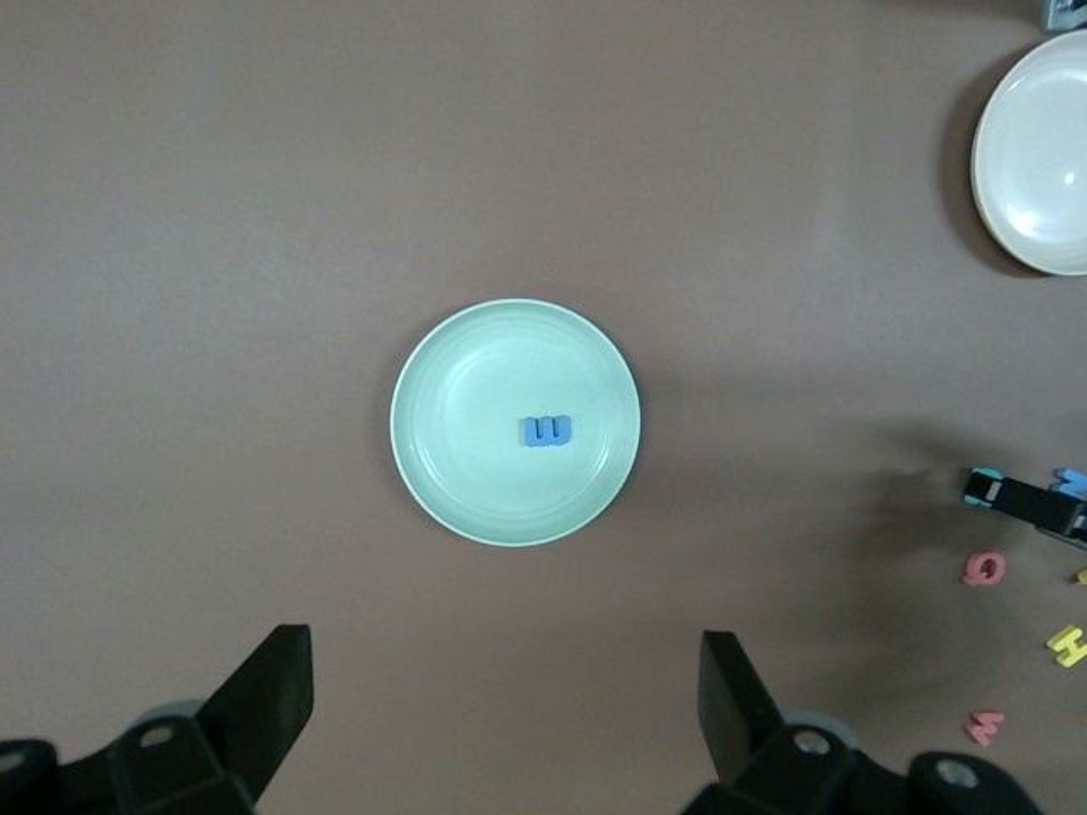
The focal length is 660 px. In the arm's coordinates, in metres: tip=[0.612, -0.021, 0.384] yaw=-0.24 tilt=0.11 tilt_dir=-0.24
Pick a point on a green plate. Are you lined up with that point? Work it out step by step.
Green plate: pixel (500, 476)
Going straight down, the gripper lands at: (484, 450)
Error right in the picture ≈ 0.013 m
Error up in the picture ≈ -0.023 m
Picture right, in the arm's axes = (cos(yaw), sin(yaw)) = (cos(-0.24), sin(-0.24)) = (0.971, -0.238)
Picture up, in the arm's axes = (-sin(yaw), cos(yaw)) = (0.238, 0.971)
Move = error right * picture right + error up * picture up = 0.013 * (0.971, -0.238) + (-0.023) * (0.238, 0.971) = (0.007, -0.025) m
New position = tip + move = (0.612, -0.021) + (0.007, -0.025) = (0.619, -0.046) m
Length of the move = sqrt(0.007^2 + (-0.025)^2) = 0.026 m
Lined up (within 0.02 m)? 0.026 >= 0.02, so no
